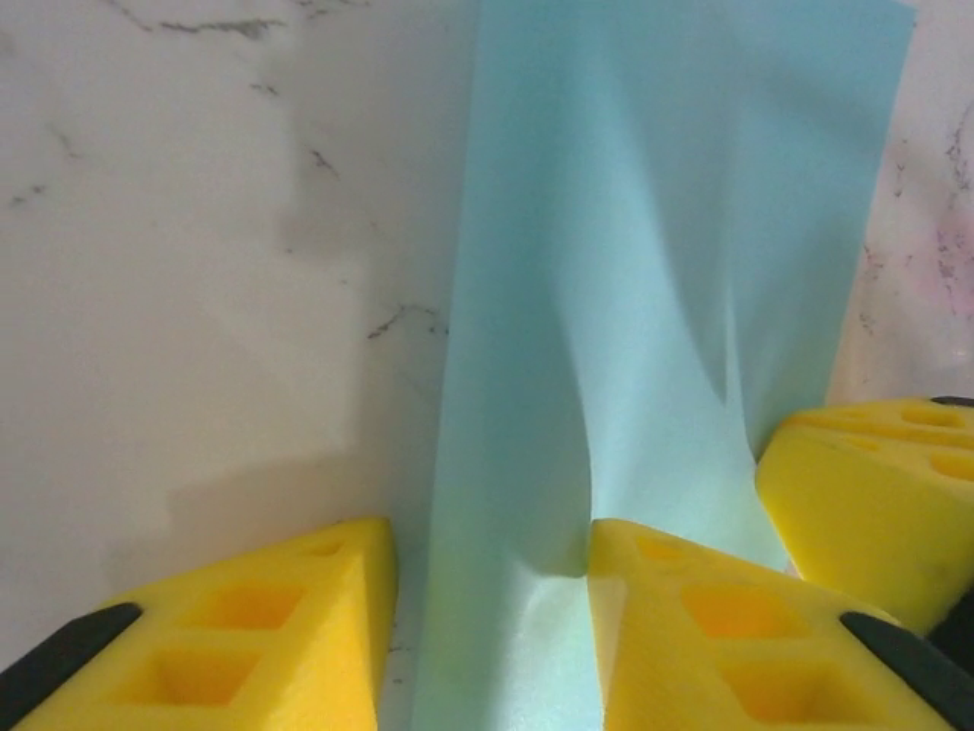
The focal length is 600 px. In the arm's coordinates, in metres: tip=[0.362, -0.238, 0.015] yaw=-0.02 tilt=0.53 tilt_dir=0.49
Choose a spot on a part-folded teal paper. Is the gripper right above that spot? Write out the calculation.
Part-folded teal paper: pixel (674, 156)
Going straight down, the gripper lands at: (482, 539)
Error right in the picture: about 0.033 m
Error up in the picture: about 0.062 m
Picture right, in the arm's axes = (cos(yaw), sin(yaw)) = (cos(-0.02), sin(-0.02)) = (1.000, -0.020)
Picture up, in the arm's axes = (-sin(yaw), cos(yaw)) = (0.020, 1.000)
Move = error right * picture right + error up * picture up = 0.033 * (1.000, -0.020) + 0.062 * (0.020, 1.000) = (0.034, 0.061) m
New position = tip + move = (0.362, -0.238) + (0.034, 0.061) = (0.396, -0.177) m
Length of the move = sqrt(0.034^2 + 0.061^2) = 0.070 m
Lined up (within 0.02 m)? 0.070 >= 0.02, so no
